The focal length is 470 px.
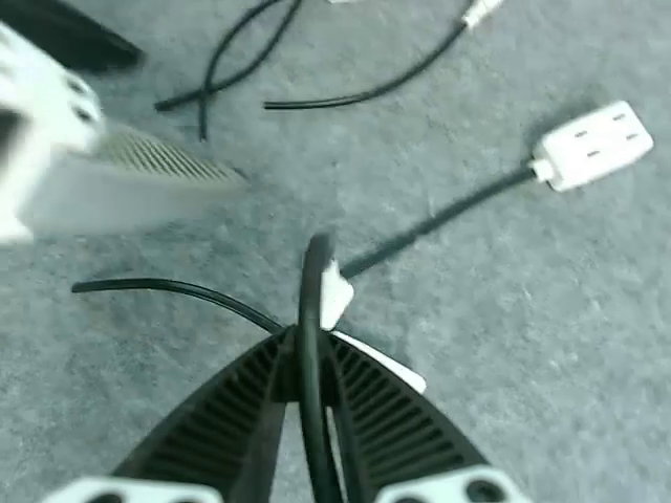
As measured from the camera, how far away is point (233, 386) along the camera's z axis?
0.333 ft

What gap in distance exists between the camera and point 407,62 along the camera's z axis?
0.269m

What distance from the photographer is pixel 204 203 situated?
0.135 meters

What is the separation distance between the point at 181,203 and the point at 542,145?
0.187m

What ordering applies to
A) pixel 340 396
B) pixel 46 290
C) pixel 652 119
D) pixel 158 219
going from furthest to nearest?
pixel 652 119 → pixel 46 290 → pixel 158 219 → pixel 340 396

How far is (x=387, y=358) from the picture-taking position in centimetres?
21.6

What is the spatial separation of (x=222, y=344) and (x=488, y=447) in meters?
0.132

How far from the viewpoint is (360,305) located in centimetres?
23.1

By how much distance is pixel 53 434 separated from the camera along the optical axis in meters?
0.216

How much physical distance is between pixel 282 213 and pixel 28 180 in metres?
0.148

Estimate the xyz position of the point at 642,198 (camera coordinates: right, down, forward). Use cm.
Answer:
(15.4, -2.8, 24.8)

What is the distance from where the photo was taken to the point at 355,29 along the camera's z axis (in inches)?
10.79

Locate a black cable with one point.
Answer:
(311,284)

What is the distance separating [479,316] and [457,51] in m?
0.152

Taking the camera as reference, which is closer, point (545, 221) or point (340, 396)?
point (340, 396)

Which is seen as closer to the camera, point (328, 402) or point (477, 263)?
point (328, 402)

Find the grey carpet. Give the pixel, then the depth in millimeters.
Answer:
(503, 347), 227 millimeters

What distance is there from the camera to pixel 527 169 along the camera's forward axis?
0.247 meters

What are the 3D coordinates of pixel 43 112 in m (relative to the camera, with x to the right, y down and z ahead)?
(-0.059, -0.027, 0.092)
